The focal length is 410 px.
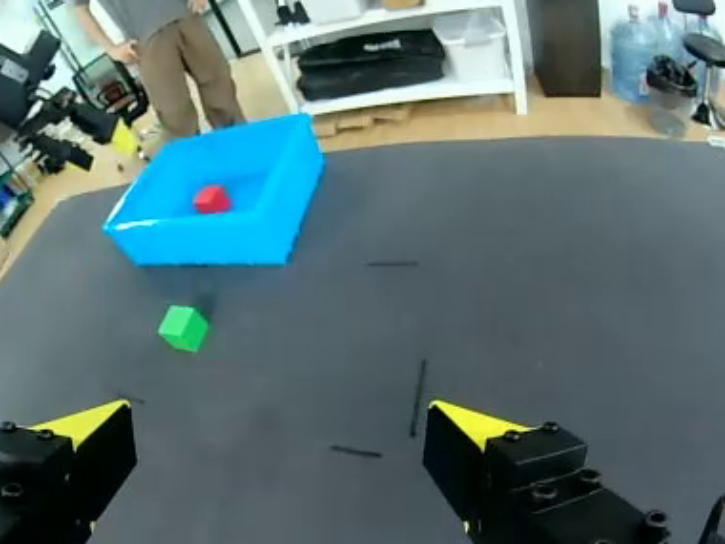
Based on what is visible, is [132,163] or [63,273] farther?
[132,163]

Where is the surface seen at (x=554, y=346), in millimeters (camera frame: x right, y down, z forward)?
(141, 53, 267)

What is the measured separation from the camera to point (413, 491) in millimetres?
230

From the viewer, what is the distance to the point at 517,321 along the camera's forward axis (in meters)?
0.29

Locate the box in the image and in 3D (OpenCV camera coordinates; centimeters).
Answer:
(268,226), at (-8.4, -4.1, 35.3)

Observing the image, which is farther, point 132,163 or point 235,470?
point 132,163

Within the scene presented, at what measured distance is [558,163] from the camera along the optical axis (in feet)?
1.25

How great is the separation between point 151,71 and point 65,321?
124.7 centimetres

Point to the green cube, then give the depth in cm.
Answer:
(180, 327), 33.0 cm

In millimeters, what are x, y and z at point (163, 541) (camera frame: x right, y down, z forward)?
(-141, 208, 229)

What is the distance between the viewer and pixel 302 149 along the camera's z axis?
40.8 centimetres

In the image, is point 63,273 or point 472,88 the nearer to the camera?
point 63,273

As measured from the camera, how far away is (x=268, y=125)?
437mm

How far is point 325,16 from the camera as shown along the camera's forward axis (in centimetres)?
143.6

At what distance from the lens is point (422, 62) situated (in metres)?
1.64

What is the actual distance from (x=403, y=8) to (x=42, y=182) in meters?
3.84

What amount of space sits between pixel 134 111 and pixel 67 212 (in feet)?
6.44

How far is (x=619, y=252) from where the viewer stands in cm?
29.6

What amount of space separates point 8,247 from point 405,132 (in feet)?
10.55
